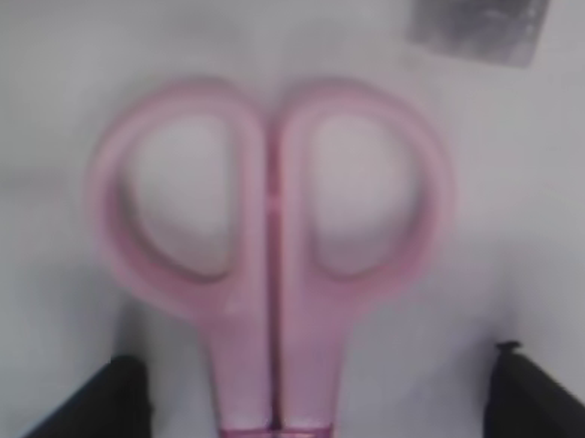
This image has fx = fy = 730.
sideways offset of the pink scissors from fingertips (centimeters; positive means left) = +0.7
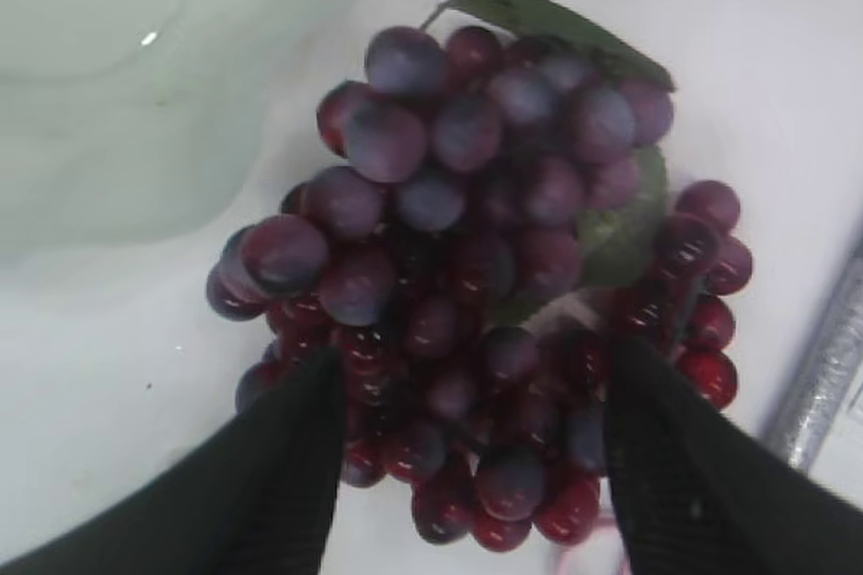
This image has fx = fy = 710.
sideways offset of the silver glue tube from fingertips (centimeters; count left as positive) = -11.9
